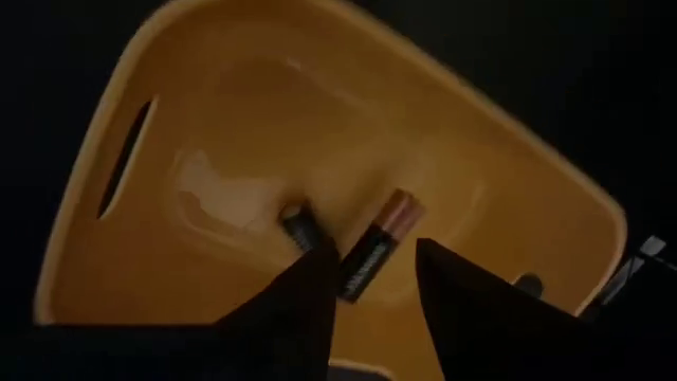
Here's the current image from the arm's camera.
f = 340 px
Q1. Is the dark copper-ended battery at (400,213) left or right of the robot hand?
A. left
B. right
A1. B

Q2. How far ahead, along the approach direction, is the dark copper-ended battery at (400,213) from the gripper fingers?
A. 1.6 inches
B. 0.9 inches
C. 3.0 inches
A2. B

